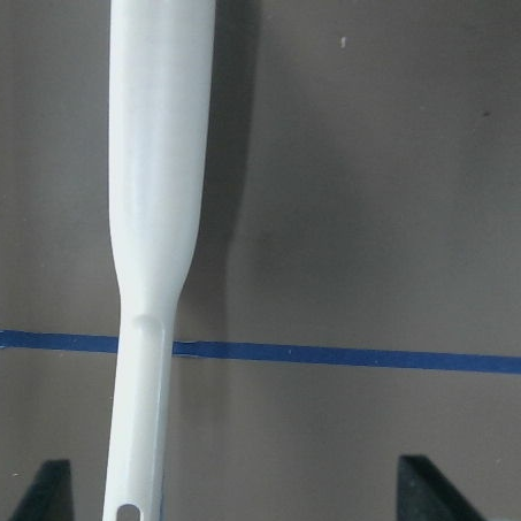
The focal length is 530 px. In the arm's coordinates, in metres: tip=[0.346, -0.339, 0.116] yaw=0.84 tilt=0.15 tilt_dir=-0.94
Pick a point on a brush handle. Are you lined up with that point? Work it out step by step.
Brush handle: at (160, 37)
Going straight down, the gripper lands at: (222, 328)
Error right in the picture ≈ -0.025 m
Error up in the picture ≈ 0.134 m
Picture right, in the arm's axes = (cos(yaw), sin(yaw)) = (cos(0.84), sin(0.84)) = (0.667, 0.745)
Picture up, in the arm's axes = (-sin(yaw), cos(yaw)) = (-0.745, 0.667)
Move = error right × picture right + error up × picture up = -0.025 × (0.667, 0.745) + 0.134 × (-0.745, 0.667) = (-0.117, 0.071) m
Goal = tip + move = (0.346, -0.339) + (-0.117, 0.071) = (0.229, -0.268) m
Length of the move = √((-0.117)² + 0.071²) = 0.137 m
Lined up (within 0.02 m)? 0.137 ≥ 0.02, so no
